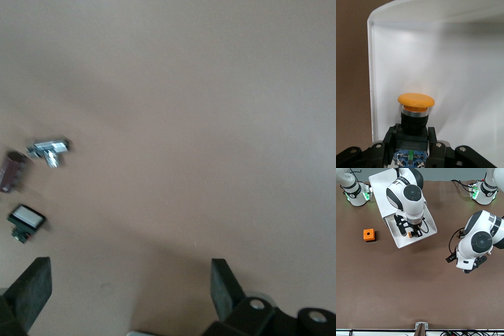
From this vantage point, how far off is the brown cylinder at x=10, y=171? 38.7 centimeters
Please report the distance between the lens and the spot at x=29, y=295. 11.8 centimeters
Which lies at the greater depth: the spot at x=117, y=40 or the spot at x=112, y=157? the spot at x=112, y=157
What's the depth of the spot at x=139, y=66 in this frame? 34.9 centimeters
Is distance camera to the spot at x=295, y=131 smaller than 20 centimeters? no
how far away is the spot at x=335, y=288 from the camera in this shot 44.6 centimeters
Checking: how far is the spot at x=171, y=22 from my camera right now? 33.1 centimeters
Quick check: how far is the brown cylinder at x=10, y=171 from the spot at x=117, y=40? 24.4 centimeters
